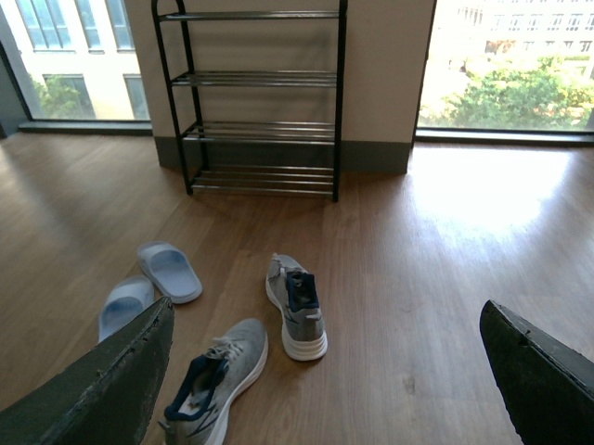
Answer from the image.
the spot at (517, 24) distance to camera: 1.64 m
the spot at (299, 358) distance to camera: 0.69 m
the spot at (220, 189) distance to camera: 1.29 m
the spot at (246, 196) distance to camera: 1.25 m
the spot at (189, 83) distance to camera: 1.22 m
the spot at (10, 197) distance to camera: 1.22 m
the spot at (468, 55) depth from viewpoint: 1.73 m
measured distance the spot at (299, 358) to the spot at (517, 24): 1.79 m
